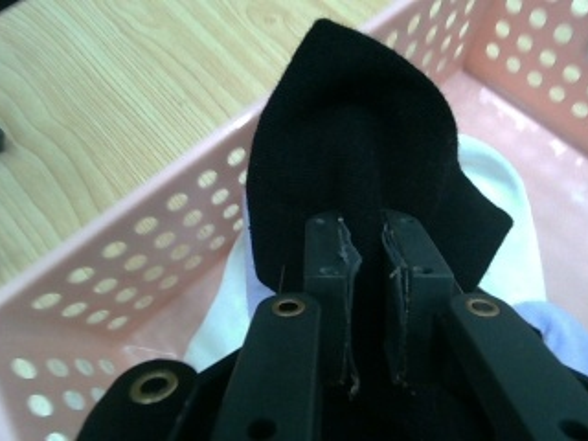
<question>Of the black cloth @ (353, 138) and the spot at (493, 142), which has the smaller depth? Answer in a sentence.</question>
<answer>The black cloth @ (353, 138) is nearer the lens.</answer>
<question>Compute the depth of the spot at (149, 206) in camera coordinates. [meters] Answer in a sentence.</question>
<answer>I'd say 0.156 m.</answer>
<question>Which has the larger distance to the camera, the spot at (370, 337) or the spot at (193, 269)? Answer in a sentence.</question>
<answer>The spot at (193, 269) lies farther out.</answer>
